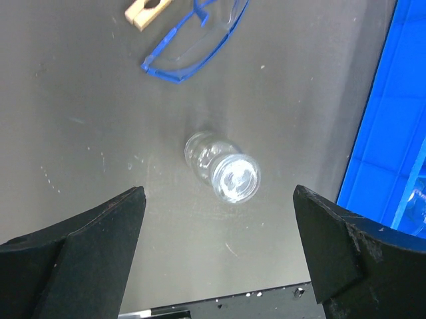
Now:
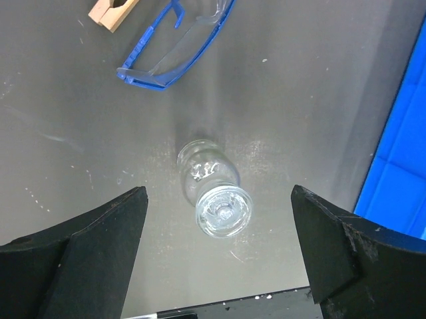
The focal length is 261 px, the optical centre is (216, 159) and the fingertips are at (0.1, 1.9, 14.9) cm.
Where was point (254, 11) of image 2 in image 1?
[256, 26]
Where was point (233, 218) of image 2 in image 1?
[245, 184]
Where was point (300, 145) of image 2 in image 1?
[290, 144]
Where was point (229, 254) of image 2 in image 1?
[224, 247]
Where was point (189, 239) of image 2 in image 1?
[189, 229]
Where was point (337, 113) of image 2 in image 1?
[319, 118]
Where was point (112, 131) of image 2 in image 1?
[130, 117]
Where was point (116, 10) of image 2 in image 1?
[149, 11]
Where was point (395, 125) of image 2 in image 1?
[366, 130]
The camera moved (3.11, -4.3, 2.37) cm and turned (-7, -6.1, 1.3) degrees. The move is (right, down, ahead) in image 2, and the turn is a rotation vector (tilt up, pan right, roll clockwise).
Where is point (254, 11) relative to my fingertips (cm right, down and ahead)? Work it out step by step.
In image 1: (256, 26)
Lens distortion: small
With the camera's turn undone = (256, 26) rotated by (7, 6.1, -1.3) degrees = (286, -22)
Shift in y = -22 - 11 = -33 px
Pixels from centre = -22 - 159 = -181 px
Depth = (focal length * move down - pixels from centre * move ahead) / shift = (261 * (-4.3) - (-181) * 2.37) / (-33) = (-1122.3 - (-428.97)) / (-33) = -693.33 / (-33) = 21.0 cm
Right of the camera ≈ 3.1 cm
Down from the camera ≈ -12.1 cm
Offset = (right, down, depth) - fingertips = (3.1, -12.1, 21.0) - (0.1, 1.9, 14.9) = (3.0, -14.0, 6.1) cm
If I closed now, would that point be between the fingertips? no
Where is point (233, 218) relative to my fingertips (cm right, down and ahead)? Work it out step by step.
In image 1: (245, 184)
Lens distortion: small
With the camera's turn undone = (245, 184) rotated by (7, 6.1, -1.3) degrees = (274, 151)
Shift in y = 151 - 218 = -67 px
Pixels from centre = 151 - 159 = -8 px
Depth = (focal length * move down - pixels from centre * move ahead) / shift = (261 * (-4.3) - (-8) * 2.37) / (-67) = (-1122.3 - (-18.96)) / (-67) = -1103.34 / (-67) = 16.5 cm
Right of the camera = (x - centre x) * depth / focal length = (233 - 216) * 16.5 / 261 = 1.1 cm
Down from the camera = (y - centre y) * depth / focal length = (218 - 159) * 16.5 / 261 = 3.7 cm
Offset = (right, down, depth) - fingertips = (1.1, 3.7, 16.5) - (0.1, 1.9, 14.9) = (1.0, 1.8, 1.6) cm
If I closed now, would that point be between the fingertips? no
